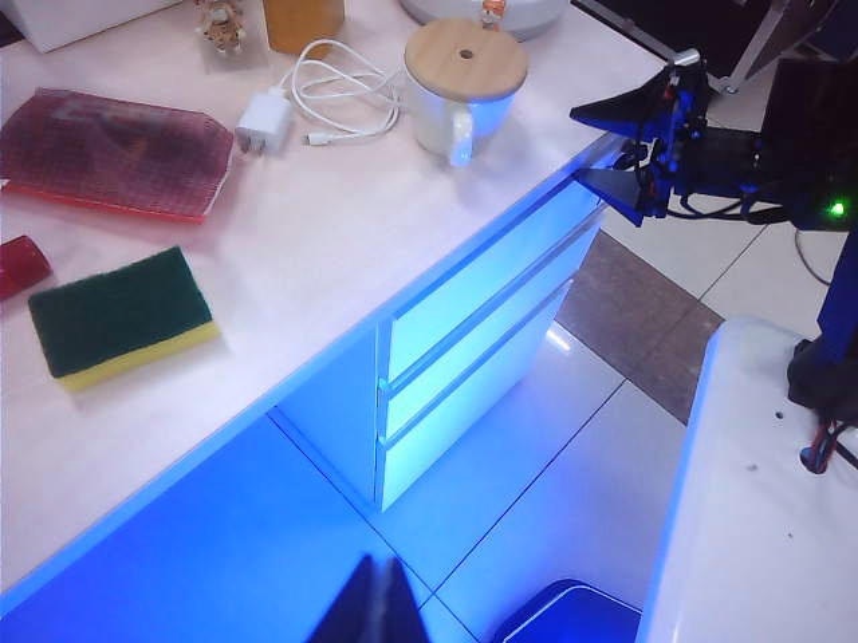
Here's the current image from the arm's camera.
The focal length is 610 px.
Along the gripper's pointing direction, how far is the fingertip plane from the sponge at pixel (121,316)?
29 centimeters
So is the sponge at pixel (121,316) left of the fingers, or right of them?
Left
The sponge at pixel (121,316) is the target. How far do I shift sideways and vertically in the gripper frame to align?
Left: 21 centimeters, then down: 11 centimeters
